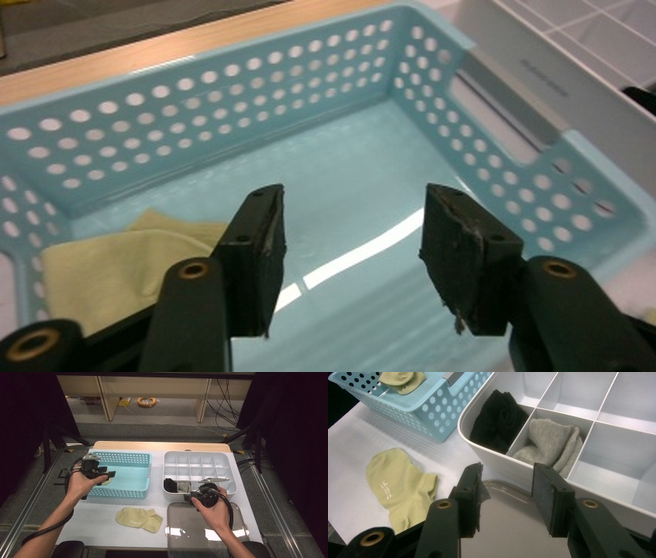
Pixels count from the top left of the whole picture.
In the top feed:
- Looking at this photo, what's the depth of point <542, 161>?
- 8 in
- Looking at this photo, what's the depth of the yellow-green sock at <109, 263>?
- 7 in
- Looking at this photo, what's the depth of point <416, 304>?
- 8 in
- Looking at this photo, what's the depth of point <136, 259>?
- 8 in
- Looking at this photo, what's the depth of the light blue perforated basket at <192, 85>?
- 8 in
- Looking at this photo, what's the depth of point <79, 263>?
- 7 in
